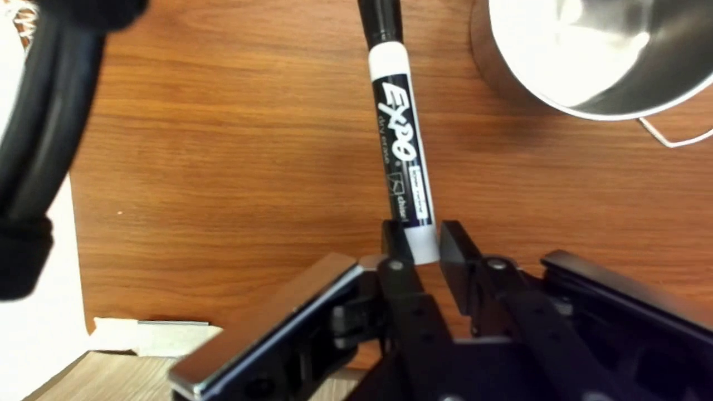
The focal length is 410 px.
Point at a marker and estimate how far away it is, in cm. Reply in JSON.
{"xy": [390, 67], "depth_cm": 17.0}
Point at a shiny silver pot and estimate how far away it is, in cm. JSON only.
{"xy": [610, 57], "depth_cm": 21.6}
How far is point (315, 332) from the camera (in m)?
0.108
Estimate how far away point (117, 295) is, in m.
0.288
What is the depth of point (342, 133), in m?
0.248
